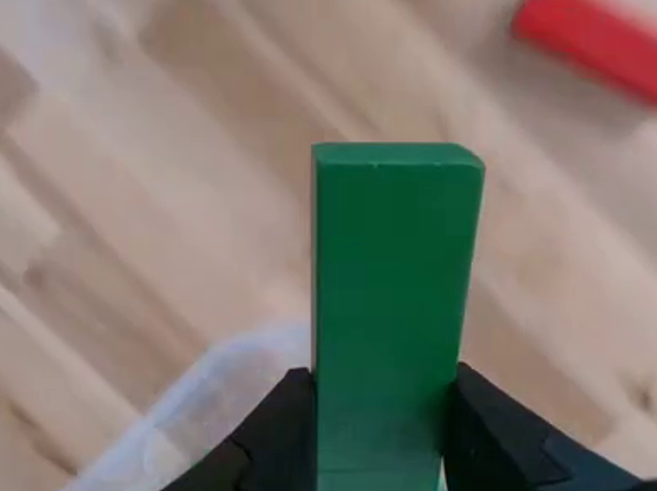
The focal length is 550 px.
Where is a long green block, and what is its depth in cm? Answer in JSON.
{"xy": [398, 189], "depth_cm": 8.2}
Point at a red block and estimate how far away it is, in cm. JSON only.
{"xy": [636, 54], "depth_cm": 22.1}
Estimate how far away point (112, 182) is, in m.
0.26
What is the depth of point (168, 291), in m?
0.27
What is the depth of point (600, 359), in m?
0.27
